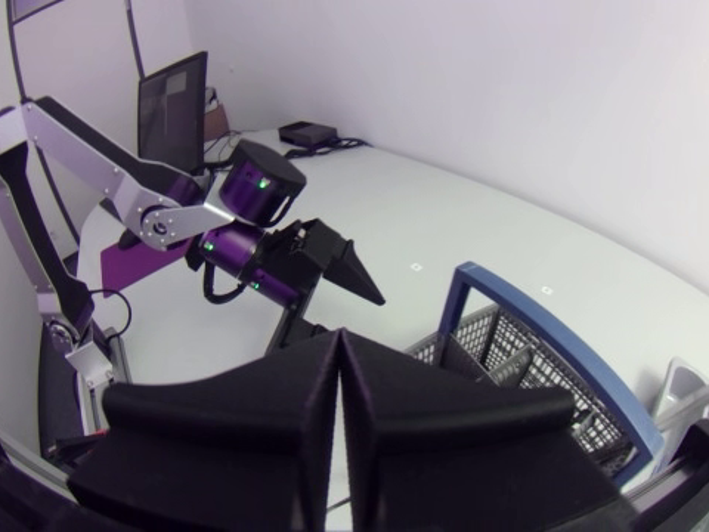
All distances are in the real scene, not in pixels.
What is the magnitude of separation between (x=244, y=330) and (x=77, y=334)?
0.261 meters

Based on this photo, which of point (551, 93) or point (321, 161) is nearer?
point (551, 93)

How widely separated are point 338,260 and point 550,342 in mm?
231

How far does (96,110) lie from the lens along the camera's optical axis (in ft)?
5.857

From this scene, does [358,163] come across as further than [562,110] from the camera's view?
Yes

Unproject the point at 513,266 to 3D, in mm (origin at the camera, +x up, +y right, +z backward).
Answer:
(-4, 284, -554)

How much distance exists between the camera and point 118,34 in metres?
1.592

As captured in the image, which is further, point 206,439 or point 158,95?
point 158,95

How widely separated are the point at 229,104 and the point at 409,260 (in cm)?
191.1

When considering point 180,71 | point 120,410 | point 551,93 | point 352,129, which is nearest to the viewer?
point 120,410

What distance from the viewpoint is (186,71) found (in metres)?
0.805

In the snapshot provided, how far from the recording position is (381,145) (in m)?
1.059

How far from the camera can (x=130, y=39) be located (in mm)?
1673

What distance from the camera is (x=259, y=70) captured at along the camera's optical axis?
1420 millimetres

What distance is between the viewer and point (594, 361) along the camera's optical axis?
15.7cm

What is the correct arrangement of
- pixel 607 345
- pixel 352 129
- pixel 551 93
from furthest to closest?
pixel 352 129 > pixel 551 93 > pixel 607 345

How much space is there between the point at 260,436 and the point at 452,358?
30.9 cm

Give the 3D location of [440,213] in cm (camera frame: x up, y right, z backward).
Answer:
(11.3, 19.0, -71.2)

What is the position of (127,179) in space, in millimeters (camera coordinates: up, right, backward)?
(77, -206, -248)

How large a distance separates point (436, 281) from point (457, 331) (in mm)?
232

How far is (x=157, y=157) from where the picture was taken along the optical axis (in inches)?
42.31

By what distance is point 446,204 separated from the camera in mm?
743

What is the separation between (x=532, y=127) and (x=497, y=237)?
0.915 ft
